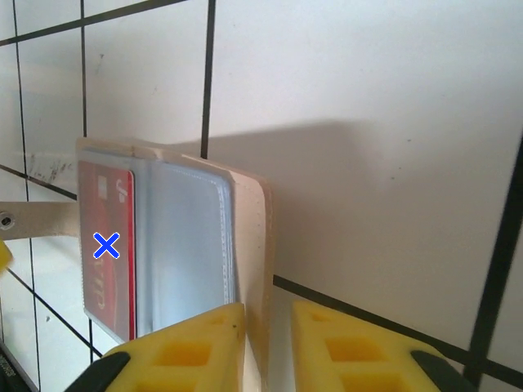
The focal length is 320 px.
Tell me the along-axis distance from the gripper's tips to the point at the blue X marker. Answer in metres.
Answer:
0.063 m
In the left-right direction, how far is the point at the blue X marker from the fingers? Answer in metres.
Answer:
left by 0.078 m
